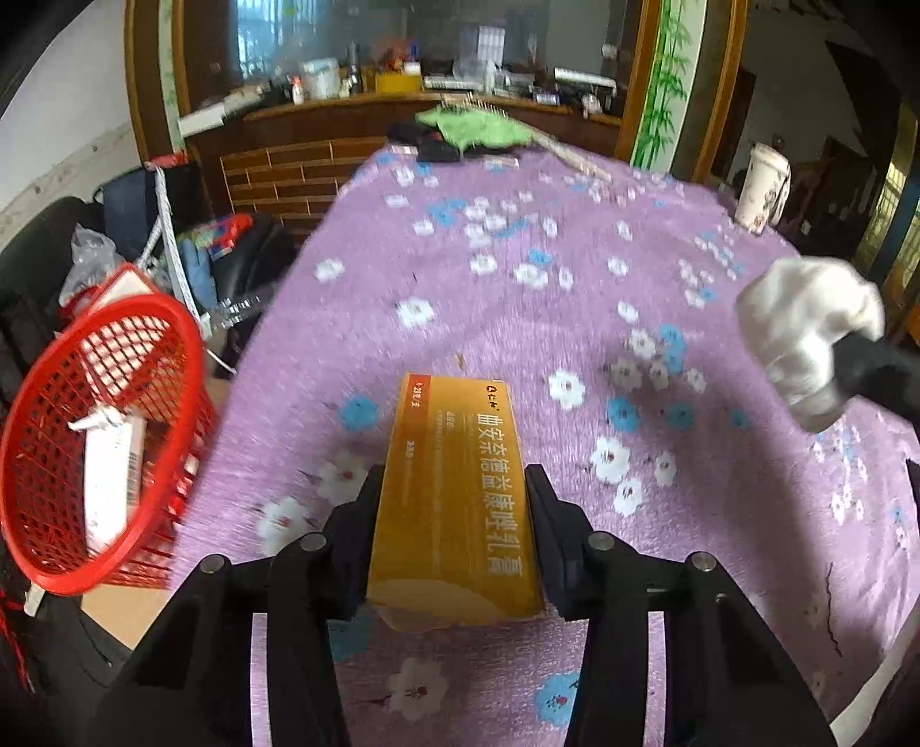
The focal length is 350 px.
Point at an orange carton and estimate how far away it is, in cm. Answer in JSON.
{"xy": [452, 556], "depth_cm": 7.9}
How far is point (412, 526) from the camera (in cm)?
8.5
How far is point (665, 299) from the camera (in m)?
0.26
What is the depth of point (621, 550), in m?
0.07
